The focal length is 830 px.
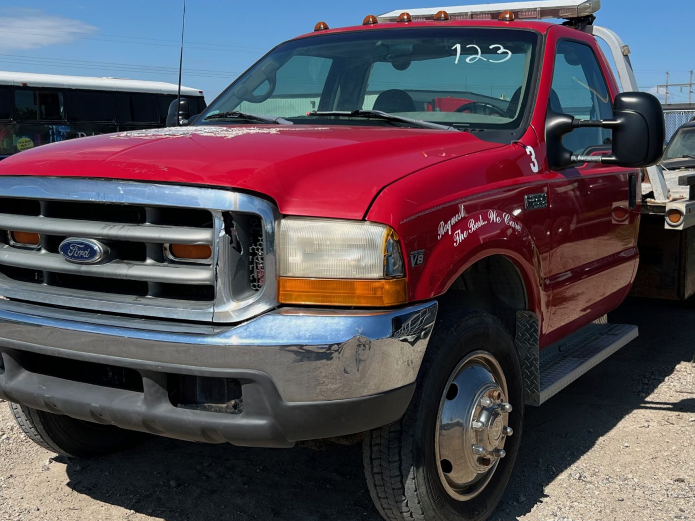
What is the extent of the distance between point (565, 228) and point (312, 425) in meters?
1.76

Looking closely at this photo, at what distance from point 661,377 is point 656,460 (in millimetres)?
1639

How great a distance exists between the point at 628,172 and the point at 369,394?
2.61 meters

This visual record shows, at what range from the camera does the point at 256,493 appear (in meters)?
3.68

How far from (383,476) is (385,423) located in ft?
1.10

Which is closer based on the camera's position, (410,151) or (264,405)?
(264,405)

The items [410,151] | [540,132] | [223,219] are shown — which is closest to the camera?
[223,219]

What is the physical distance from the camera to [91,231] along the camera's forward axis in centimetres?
279

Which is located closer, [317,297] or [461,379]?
[317,297]

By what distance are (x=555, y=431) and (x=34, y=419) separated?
8.64ft

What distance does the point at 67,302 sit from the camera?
287 centimetres

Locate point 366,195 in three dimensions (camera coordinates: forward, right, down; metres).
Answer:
(2.62, 0.06, -0.21)

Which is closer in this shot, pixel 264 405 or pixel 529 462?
pixel 264 405

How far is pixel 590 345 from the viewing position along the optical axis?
441cm

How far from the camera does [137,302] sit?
2.74 meters

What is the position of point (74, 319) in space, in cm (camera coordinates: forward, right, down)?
(282, -92, 20)

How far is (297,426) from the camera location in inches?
103

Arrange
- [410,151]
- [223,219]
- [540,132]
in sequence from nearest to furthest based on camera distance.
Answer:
[223,219], [410,151], [540,132]

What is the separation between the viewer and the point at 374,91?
13.5ft

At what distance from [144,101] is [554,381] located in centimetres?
1323

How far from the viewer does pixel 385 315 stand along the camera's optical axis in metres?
2.58

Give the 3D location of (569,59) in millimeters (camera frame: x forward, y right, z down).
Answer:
(4134, 1122, -1018)

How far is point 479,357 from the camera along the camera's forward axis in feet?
10.4
